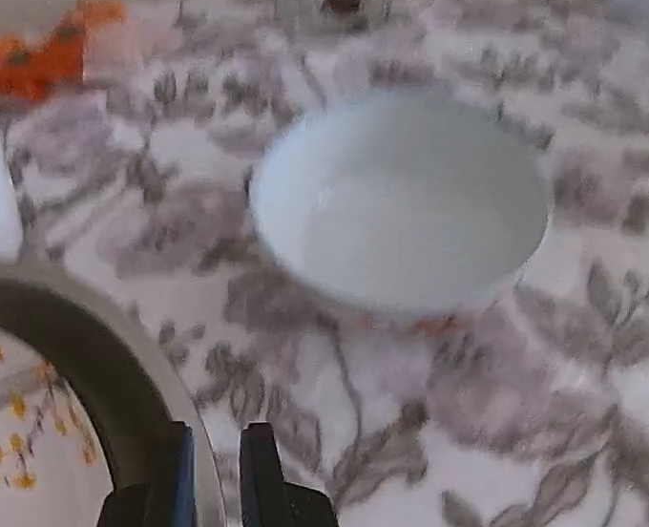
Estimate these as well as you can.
Point <432, 403> has a depth from the camera of 21.7 centimetres.
The camera sees point <621, 52> at a depth of 36.5 centimetres.
The distance from the camera to point <220, 303> is 25.5 centimetres.
The image puts point <135, 428> at a depth of 15.6 centimetres.
From the lens, point <119, 349> is about 17.1 centimetres away.
The distance between the camera and point <352, 517> comes out to 19.1 centimetres.
In camera coordinates, point <177, 68> has a depth of 38.2 centimetres.
